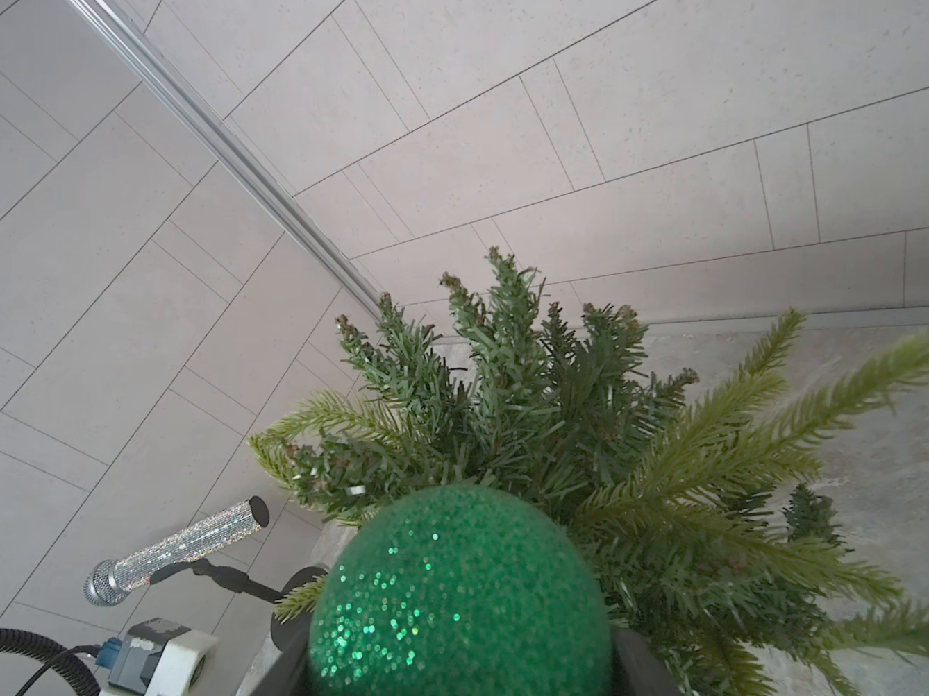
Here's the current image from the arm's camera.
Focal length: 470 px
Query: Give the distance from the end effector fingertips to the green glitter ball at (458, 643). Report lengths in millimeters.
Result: About 29mm straight-line.
